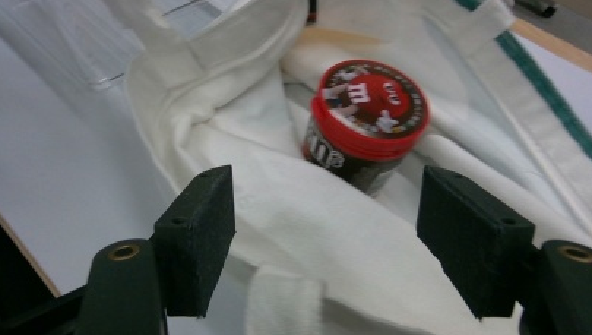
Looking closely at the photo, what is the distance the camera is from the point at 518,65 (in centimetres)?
20.4

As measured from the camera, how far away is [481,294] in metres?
0.07

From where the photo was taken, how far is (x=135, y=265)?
0.203 feet

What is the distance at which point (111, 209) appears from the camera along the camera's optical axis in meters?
0.20

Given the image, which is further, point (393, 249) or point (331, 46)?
point (331, 46)

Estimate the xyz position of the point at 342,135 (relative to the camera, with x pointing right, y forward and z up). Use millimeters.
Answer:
(24, 165, 17)

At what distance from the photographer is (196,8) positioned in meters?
0.32

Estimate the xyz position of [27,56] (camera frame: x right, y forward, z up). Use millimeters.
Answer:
(-214, 254, 89)

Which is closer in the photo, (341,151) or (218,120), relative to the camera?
(341,151)

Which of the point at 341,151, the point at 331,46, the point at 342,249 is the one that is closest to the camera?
the point at 342,249

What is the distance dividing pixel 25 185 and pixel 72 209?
3.6cm

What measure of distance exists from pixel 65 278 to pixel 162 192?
6.8 cm

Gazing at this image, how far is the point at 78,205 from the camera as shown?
0.20 metres

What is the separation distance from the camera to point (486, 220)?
0.07 metres

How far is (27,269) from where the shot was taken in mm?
180

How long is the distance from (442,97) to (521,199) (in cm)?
9.6

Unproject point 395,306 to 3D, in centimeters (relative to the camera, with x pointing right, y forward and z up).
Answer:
(4.6, 14.6, -6.4)

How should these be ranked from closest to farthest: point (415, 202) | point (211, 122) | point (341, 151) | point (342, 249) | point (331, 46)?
point (342, 249) < point (341, 151) < point (211, 122) < point (415, 202) < point (331, 46)

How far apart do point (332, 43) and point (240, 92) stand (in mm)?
92

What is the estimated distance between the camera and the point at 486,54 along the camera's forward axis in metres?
0.21

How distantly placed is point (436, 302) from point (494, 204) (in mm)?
93

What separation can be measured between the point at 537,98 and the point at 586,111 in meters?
0.18

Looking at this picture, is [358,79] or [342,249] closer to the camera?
[342,249]
